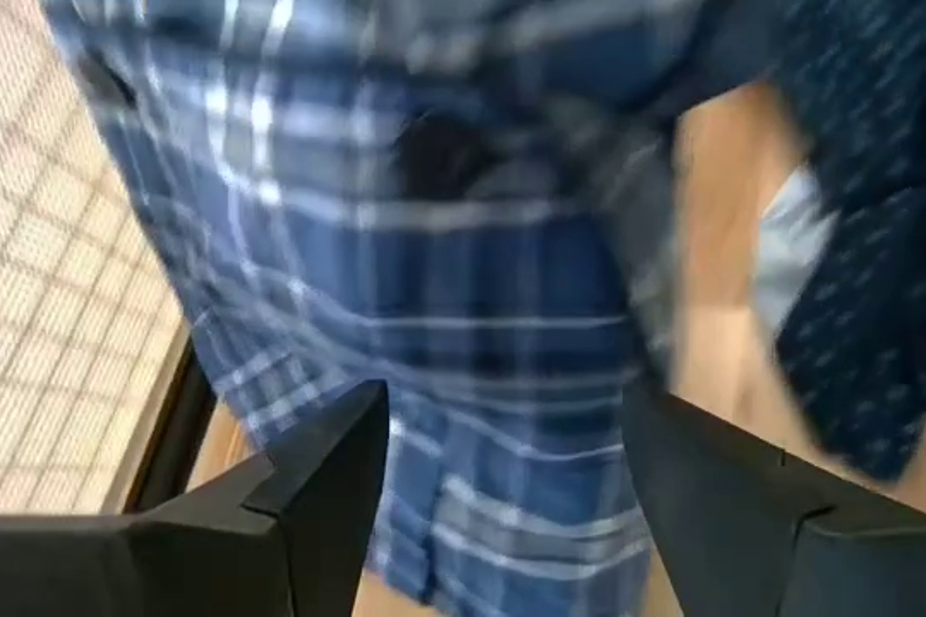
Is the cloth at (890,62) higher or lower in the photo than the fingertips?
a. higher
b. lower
a
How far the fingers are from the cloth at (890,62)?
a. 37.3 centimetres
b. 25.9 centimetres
b
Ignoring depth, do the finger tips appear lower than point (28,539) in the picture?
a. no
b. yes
a
